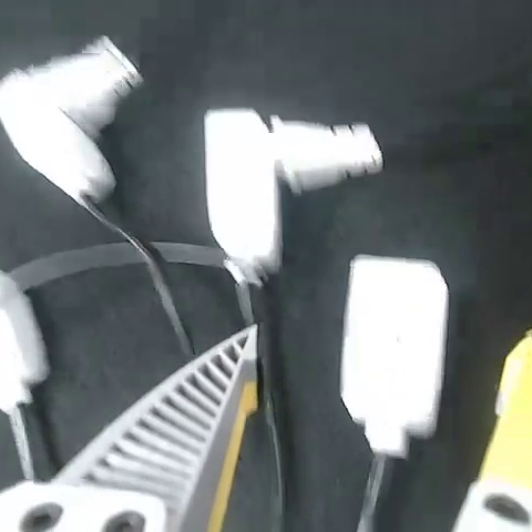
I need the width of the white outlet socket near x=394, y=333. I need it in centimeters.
~3.4 centimeters.
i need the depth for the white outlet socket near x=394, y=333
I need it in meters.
~0.167 meters.
